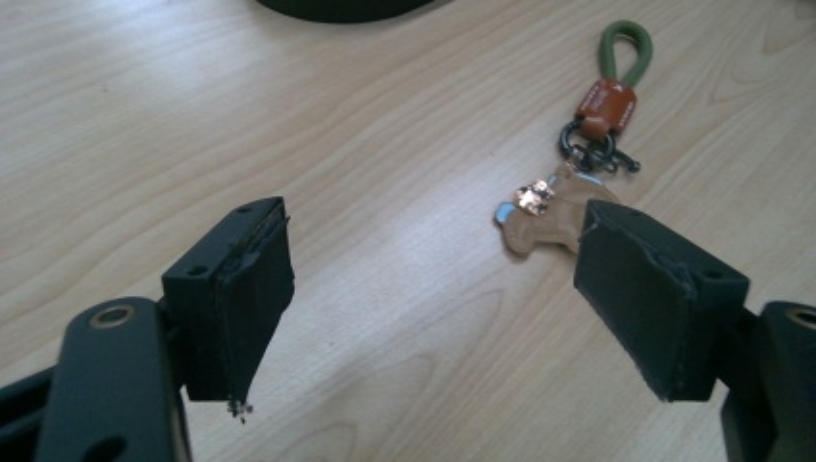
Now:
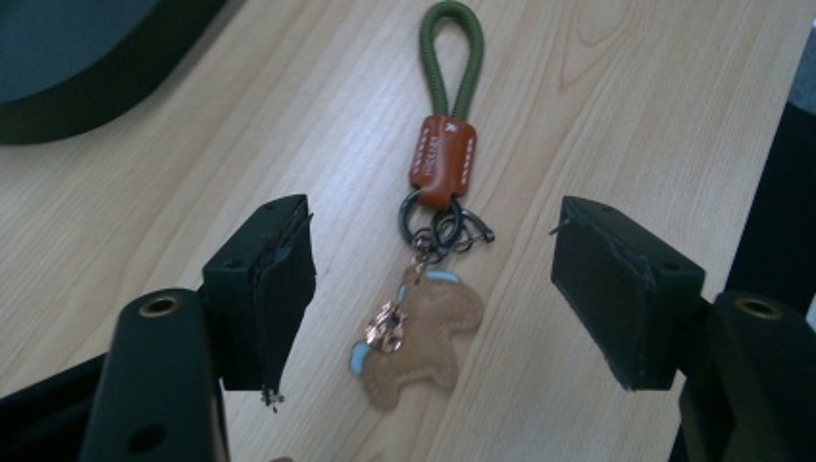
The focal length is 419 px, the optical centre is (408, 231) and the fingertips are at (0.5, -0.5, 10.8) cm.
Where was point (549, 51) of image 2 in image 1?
[704, 76]
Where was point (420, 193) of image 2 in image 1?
[583, 122]
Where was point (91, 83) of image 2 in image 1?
out of view
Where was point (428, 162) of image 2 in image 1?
[595, 103]
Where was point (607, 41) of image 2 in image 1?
[756, 84]
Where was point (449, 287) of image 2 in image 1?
[595, 188]
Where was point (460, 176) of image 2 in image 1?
[619, 120]
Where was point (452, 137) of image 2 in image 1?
[618, 94]
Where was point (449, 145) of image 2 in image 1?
[614, 98]
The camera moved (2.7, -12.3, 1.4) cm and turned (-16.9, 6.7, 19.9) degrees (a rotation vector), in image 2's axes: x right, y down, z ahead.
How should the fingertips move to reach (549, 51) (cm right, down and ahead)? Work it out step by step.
In image 1: (704, 76)
Lens distortion: small
Corrected for the turn = (704, 76) rotated by (16.9, -6.7, -19.9) degrees = (588, -170)
Disparity in y = -170 - 51 = -221 px
Pixels from centre = -170 - 231 = -401 px
Depth = (focal length * move down - pixels from centre * move ahead) / disparity = (419 * (-12.3) - (-401) * 1.4) / (-221) = (-5153.7 - (-561.4)) / (-221) = -4592.3 / (-221) = 20.8 cm
Right of the camera = (x - centre x) * depth / focal length = (549 - 408) * 20.8 / 419 = 7.0 cm
Down from the camera = (y - centre y) * depth / focal length = (51 - 231) * 20.8 / 419 = -8.9 cm
Offset = (right, down, depth) - fingertips = (7.0, -8.9, 20.8) - (0.5, -0.5, 10.8) = (6.5, -8.4, 10.0) cm
Between the fingers? no
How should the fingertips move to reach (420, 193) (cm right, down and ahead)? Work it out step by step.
In image 1: (583, 122)
Lens distortion: small
Corrected for the turn = (583, 122) rotated by (16.9, -6.7, -19.9) degrees = (475, -70)
Disparity in y = -70 - 193 = -263 px
Pixels from centre = -70 - 231 = -301 px
Depth = (focal length * move down - pixels from centre * move ahead) / disparity = (419 * (-12.3) - (-301) * 1.4) / (-263) = (-5153.7 - (-421.4)) / (-263) = -4732.3 / (-263) = 18.0 cm
Right of the camera = (x - centre x) * depth / focal length = (420 - 408) * 18.0 / 419 = 0.5 cm
Down from the camera = (y - centre y) * depth / focal length = (193 - 231) * 18.0 / 419 = -1.6 cm
Offset = (right, down, depth) - fingertips = (0.5, -1.6, 18.0) - (0.5, -0.5, 10.8) = (0.0, -1.1, 7.2) cm
Between the fingers? no
